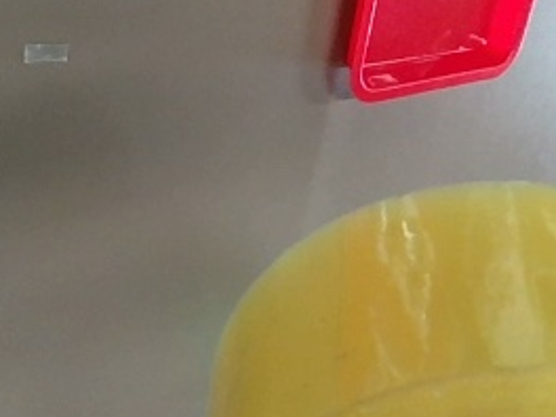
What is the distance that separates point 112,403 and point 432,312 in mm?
690

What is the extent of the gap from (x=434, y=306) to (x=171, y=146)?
1.844ft

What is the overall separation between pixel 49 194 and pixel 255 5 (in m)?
0.22

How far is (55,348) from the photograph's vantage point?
68.7cm

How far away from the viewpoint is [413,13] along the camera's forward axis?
78.8 centimetres

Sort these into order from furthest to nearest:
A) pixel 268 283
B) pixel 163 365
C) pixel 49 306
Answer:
pixel 163 365
pixel 49 306
pixel 268 283

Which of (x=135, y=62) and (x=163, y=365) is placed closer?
(x=135, y=62)

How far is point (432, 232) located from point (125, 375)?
665mm

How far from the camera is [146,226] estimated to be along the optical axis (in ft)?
2.27

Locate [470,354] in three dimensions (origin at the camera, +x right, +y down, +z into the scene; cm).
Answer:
(2.7, 2.0, 11.3)

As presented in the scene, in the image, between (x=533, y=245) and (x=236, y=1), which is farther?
(x=236, y=1)

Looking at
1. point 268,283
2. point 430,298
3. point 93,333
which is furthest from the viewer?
point 93,333

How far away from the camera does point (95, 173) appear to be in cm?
63.1

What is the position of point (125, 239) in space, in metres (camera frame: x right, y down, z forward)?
(-0.127, 0.026, 0.682)

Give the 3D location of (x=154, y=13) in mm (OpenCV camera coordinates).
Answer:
(-89, -141, 600)

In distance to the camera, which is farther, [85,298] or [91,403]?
[91,403]

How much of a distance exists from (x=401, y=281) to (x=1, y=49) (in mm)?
467

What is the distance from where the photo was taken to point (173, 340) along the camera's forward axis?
30.84 inches

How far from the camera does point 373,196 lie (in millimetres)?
901

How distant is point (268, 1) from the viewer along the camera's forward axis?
2.193 ft

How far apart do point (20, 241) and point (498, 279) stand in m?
0.54

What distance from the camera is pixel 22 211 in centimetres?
60.2

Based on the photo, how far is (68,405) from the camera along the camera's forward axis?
2.389 ft
